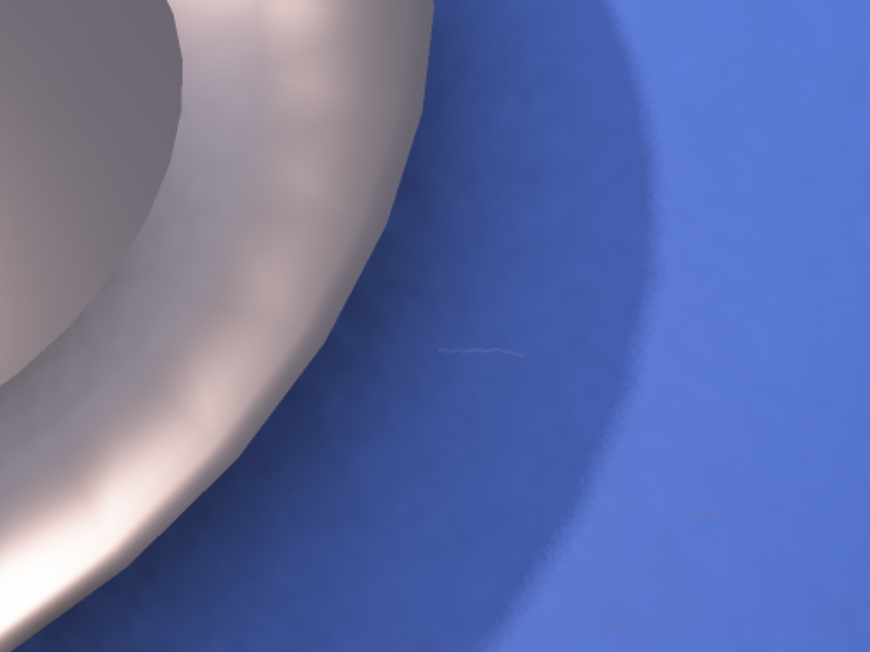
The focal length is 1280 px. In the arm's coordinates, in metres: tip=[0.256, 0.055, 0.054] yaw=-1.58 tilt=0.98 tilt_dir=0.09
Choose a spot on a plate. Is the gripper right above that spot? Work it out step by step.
Plate: pixel (72, 159)
Spot straight below the gripper: (512, 537)
Offset right in the picture ≈ -0.055 m
Offset up in the picture ≈ 0.052 m
Picture right, in the arm's axes = (cos(yaw), sin(yaw)) = (cos(-1.58), sin(-1.58)) = (-0.009, -1.000)
Picture up, in the arm's axes = (-sin(yaw), cos(yaw)) = (1.000, -0.009)
Move = offset right × picture right + offset up × picture up = -0.055 × (-0.009, -1.000) + 0.052 × (1.000, -0.009) = (0.052, 0.055) m
New position = tip + move = (0.256, 0.055) + (0.052, 0.055) = (0.308, 0.110) m
Distance to move = √(0.052² + 0.055²) = 0.076 m
Lined up (within 0.02 m)? 0.076 ≥ 0.02, so no
